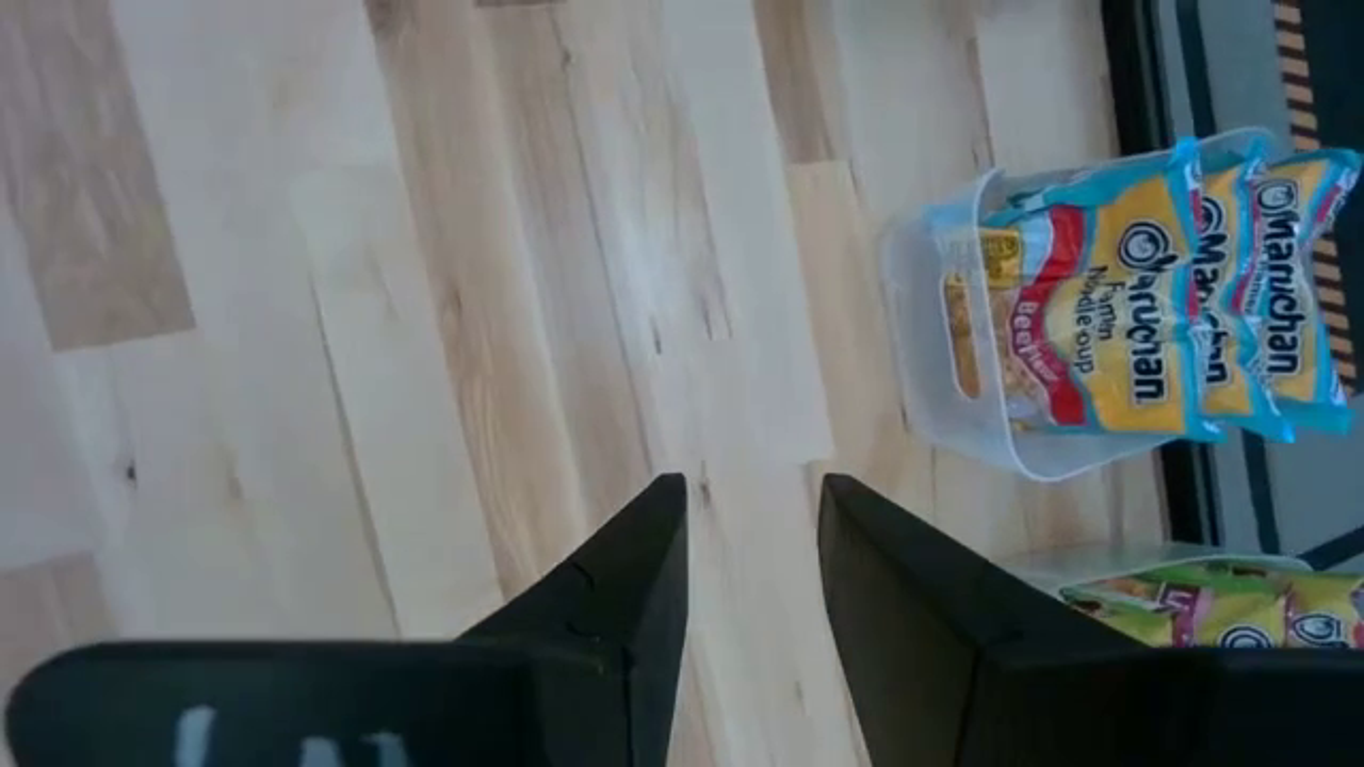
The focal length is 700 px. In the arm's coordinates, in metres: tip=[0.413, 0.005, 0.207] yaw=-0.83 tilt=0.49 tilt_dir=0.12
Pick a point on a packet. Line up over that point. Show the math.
Packet: pixel (1305, 188)
Where the gripper would land: (576, 441)
Offset right in the image ~ 0.332 m
Offset up in the image ~ 0.121 m
Image right, in the arm's axes = (cos(yaw), sin(yaw)) = (cos(-0.83), sin(-0.83)) = (0.675, -0.738)
Image up, in the arm's axes = (-sin(yaw), cos(yaw)) = (0.738, 0.675)
Move = offset right * image right + offset up * image up = 0.332 * (0.675, -0.738) + 0.121 * (0.738, 0.675) = (0.313, -0.163) m
Target = tip + move = (0.413, 0.005) + (0.313, -0.163) = (0.726, -0.158) m
Distance to move = sqrt(0.313**2 + (-0.163)**2) = 0.353 m
Already lined up (within 0.02 m)? 0.353 >= 0.02, so no
